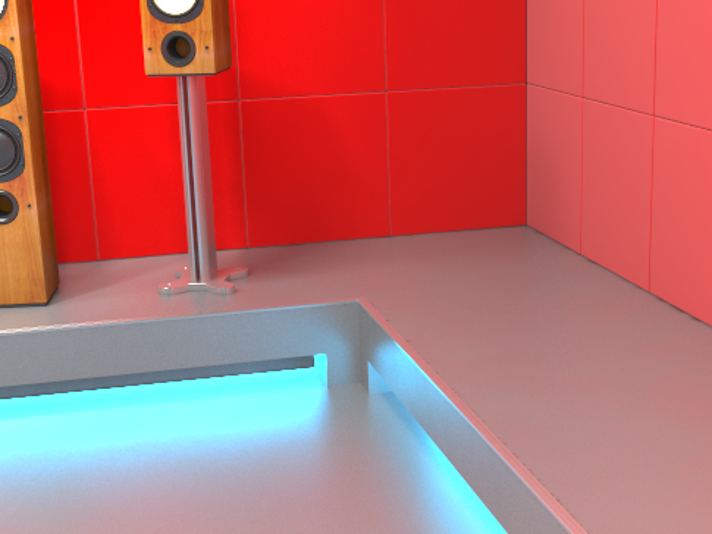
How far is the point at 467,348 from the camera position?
3238mm

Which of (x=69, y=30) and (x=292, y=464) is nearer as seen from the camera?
(x=292, y=464)

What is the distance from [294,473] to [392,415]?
45 centimetres

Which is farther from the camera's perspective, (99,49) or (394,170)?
(394,170)

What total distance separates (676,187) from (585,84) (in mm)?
665

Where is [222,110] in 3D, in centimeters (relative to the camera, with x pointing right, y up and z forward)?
(-44, 51, 430)

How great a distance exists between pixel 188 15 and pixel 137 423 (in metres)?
1.14

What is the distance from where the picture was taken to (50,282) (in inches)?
151

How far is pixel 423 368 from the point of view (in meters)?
3.08

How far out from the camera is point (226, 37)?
12.6ft

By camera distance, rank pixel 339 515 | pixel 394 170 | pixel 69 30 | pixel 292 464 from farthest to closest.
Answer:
pixel 394 170 → pixel 69 30 → pixel 292 464 → pixel 339 515

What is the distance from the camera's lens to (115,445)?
3.36 m

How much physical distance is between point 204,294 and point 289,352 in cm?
34

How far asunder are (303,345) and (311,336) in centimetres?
4

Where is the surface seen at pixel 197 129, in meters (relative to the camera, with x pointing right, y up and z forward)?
(-0.46, 0.40, 3.79)

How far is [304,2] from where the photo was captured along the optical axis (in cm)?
429

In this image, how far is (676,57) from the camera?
3.42m

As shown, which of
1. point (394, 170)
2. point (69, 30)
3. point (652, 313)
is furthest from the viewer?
point (394, 170)

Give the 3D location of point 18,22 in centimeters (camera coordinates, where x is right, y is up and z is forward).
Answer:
(-92, 67, 358)

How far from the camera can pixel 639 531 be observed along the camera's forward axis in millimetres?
2190

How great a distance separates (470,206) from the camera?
4.58 metres

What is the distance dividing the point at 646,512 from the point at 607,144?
183 centimetres

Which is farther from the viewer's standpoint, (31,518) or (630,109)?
(630,109)
